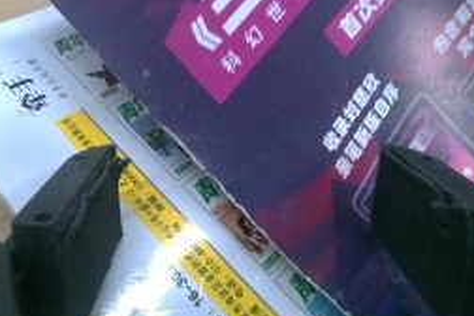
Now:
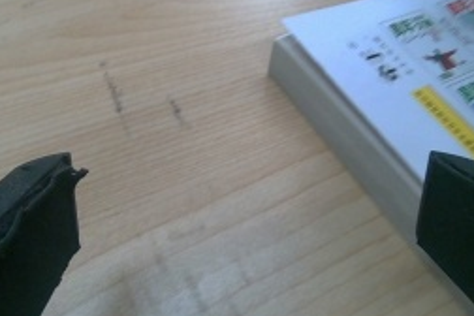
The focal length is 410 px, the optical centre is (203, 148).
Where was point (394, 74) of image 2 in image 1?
[40, 102]
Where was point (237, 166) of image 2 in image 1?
out of view
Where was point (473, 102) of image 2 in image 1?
[132, 120]
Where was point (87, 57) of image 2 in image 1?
out of view
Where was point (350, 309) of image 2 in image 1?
out of view
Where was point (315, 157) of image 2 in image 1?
out of view
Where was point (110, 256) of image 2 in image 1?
out of view
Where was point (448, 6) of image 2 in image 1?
hidden
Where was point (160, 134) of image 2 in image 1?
out of view
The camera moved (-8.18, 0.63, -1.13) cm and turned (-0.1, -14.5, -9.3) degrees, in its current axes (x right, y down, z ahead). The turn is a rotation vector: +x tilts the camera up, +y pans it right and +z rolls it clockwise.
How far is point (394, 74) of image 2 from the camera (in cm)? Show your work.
Match in image 1: (40, 102)
Lens distortion: small
Without the rotation = (40, 102) rotated by (0.1, 14.5, 9.3) degrees = (160, 88)
Shift in x = 160 − 394 = -234 px
Pixels from centre = 160 − 203 = -43 px
Depth = (focal length × move right − pixels from centre × move ahead) / shift = (410 × (-8.18) − (-43) × (-1.13)) / (-234) = (-3353.8 − 48.59) / (-234) = -3402.39 / (-234) = 14.5 cm
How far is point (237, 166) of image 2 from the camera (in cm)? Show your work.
Match in image 1: out of view, so can't triangulate
Estimated depth ≈ 15.1 cm
